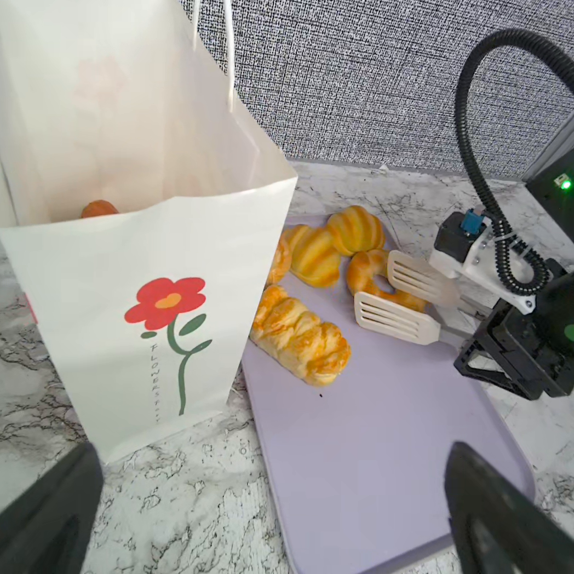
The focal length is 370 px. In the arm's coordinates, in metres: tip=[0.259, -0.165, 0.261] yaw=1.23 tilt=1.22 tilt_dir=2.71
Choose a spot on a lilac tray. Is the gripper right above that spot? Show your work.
Lilac tray: at (357, 440)
Spot straight below the gripper: (185, 556)
Gap right in the image ≈ 0.151 m
Gap up in the image ≈ 0.085 m
Image right, in the arm's axes = (cos(yaw), sin(yaw)) = (cos(1.23), sin(1.23)) = (0.334, 0.942)
Image up, in the arm's axes = (-sin(yaw), cos(yaw)) = (-0.942, 0.334)
Move = gap right × image right + gap up × image up = 0.151 × (0.334, 0.942) + 0.085 × (-0.942, 0.334) = (-0.030, 0.171) m
Target = tip + move = (0.259, -0.165) + (-0.030, 0.171) = (0.229, 0.006) m
Distance to move = √((-0.030)² + 0.171²) = 0.174 m
Lined up (within 0.02 m)? 0.174 ≥ 0.02, so no
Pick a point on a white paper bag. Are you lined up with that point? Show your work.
White paper bag: at (116, 118)
Spot straight below the gripper: (185, 556)
Gap right in the image ≈ -0.109 m
Gap up in the image ≈ 0.259 m
Image right, in the arm's axes = (cos(yaw), sin(yaw)) = (cos(1.23), sin(1.23)) = (0.334, 0.942)
Image up, in the arm's axes = (-sin(yaw), cos(yaw)) = (-0.942, 0.334)
Move = gap right × image right + gap up × image up = -0.109 × (0.334, 0.942) + 0.259 × (-0.942, 0.334) = (-0.280, -0.016) m
Target = tip + move = (0.259, -0.165) + (-0.280, -0.016) = (-0.021, -0.181) m
Distance to move = √((-0.280)² + (-0.016)²) = 0.280 m
Lined up (within 0.02 m)? 0.280 ≥ 0.02, so no
